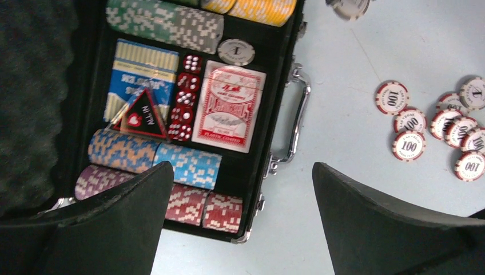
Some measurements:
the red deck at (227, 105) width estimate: 0.065 m
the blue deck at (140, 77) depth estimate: 0.264 m
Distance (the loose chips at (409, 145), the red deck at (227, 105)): 0.228 m
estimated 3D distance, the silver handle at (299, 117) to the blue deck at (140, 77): 0.183 m
